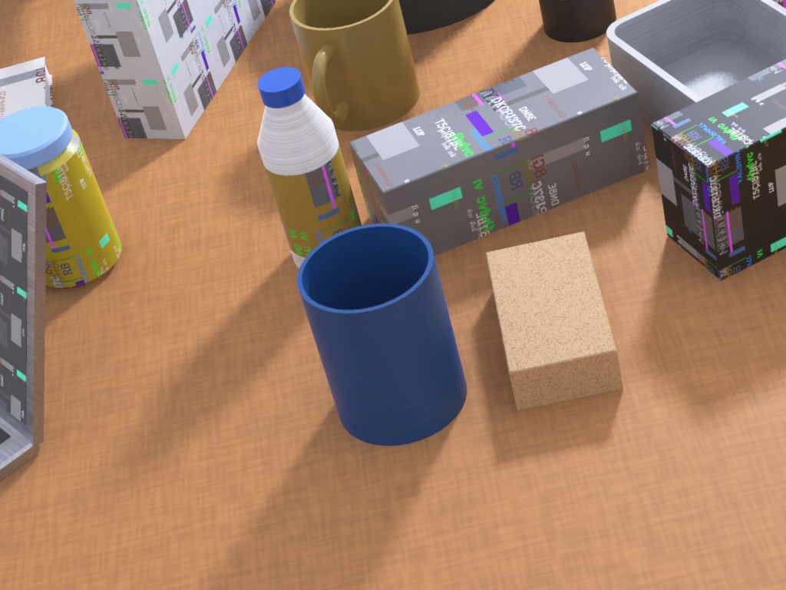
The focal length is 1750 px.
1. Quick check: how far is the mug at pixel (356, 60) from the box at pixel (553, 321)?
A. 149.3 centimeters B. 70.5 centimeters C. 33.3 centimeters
C
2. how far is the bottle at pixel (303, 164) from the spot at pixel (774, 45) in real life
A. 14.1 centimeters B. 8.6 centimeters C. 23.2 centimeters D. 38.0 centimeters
D
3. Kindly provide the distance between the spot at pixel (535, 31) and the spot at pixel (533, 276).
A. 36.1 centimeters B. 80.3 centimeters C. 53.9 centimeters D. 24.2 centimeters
A
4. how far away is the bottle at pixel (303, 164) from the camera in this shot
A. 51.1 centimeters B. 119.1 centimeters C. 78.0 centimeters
B
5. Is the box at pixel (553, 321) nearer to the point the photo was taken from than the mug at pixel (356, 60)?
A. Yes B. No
A
